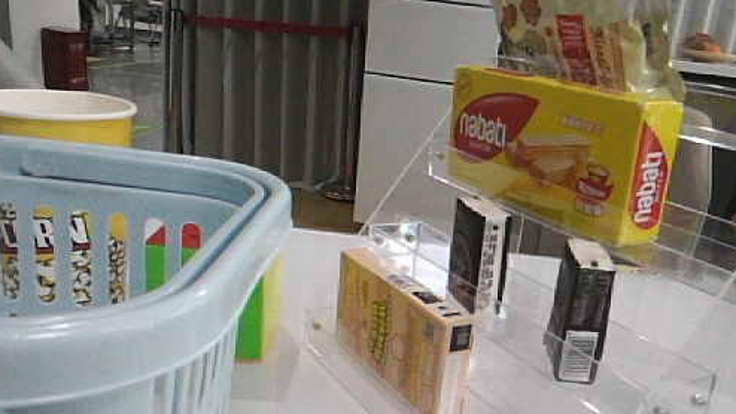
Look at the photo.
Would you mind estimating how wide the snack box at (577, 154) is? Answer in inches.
3.6in

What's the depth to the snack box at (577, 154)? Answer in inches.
18.9in

